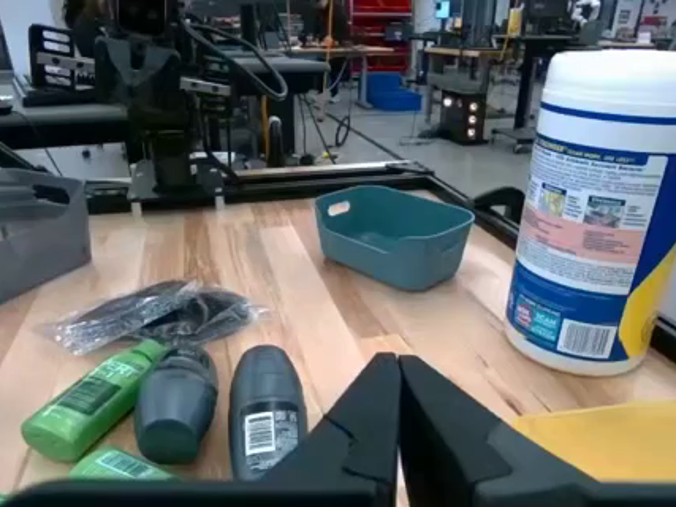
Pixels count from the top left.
Seen from the gripper's frame, the fingertips reach the green mini bottle at (68, 425) by moving 16.8 cm to the left, 11.8 cm down and 14.7 cm forward.
To line up with the teal container at (406, 251), the gripper must shift right.
The teal container at (406, 251) lies ahead of the gripper tips, along the gripper axis, by 35.0 cm.
